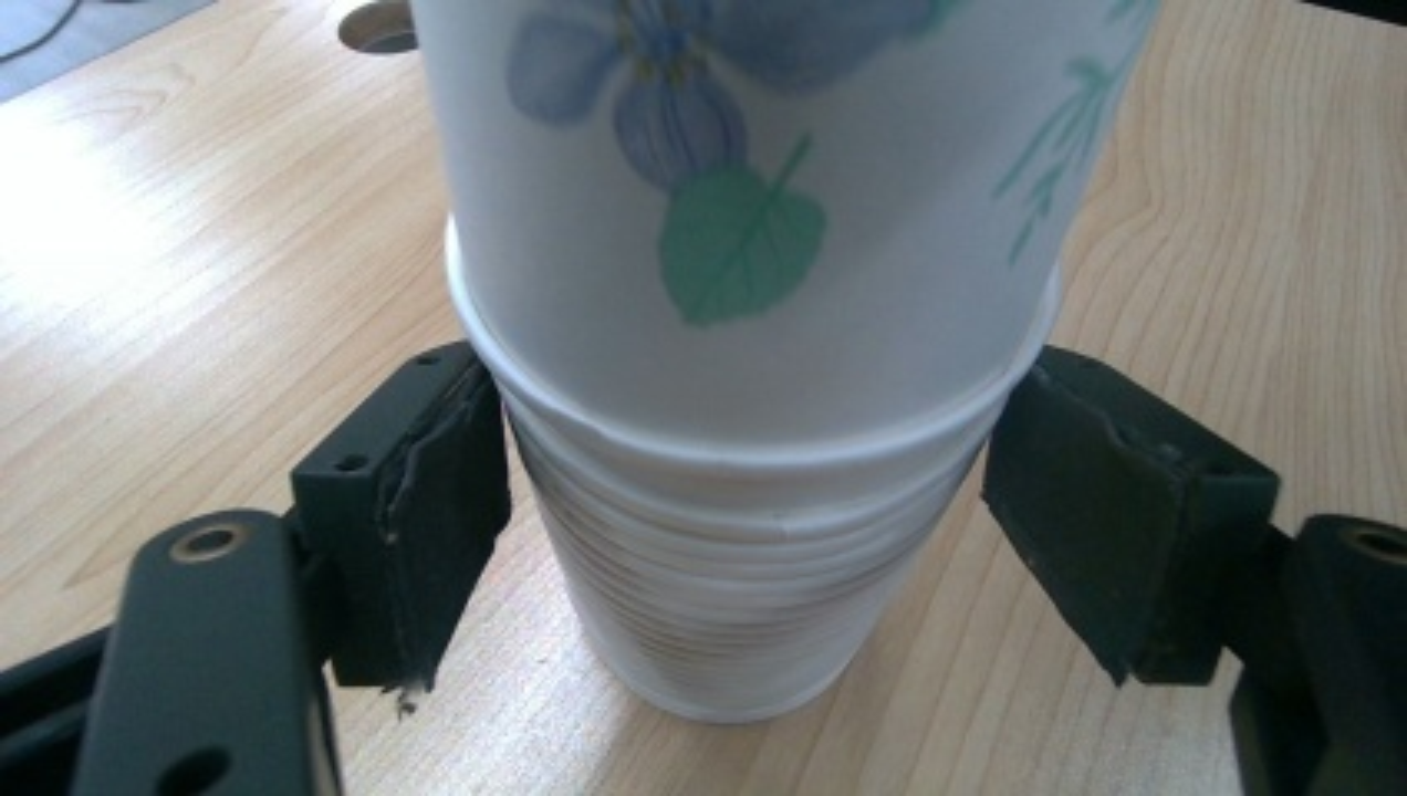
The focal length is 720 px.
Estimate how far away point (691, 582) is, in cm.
8.6
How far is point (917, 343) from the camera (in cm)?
6.1
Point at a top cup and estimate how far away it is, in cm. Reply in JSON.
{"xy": [768, 180], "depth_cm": 4.8}
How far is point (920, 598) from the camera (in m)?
0.173
